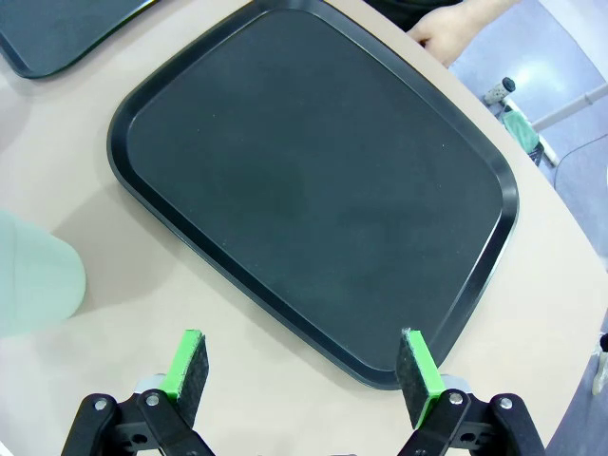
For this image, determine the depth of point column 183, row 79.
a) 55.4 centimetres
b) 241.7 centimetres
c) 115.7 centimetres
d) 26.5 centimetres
d
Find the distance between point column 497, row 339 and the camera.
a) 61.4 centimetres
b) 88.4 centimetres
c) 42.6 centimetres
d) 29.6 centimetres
d
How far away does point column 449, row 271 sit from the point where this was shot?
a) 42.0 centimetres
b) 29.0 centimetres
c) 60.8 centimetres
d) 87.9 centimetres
b
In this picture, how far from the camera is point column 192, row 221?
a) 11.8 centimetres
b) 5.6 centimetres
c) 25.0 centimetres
c
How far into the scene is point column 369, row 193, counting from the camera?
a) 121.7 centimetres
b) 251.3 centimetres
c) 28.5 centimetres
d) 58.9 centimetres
c
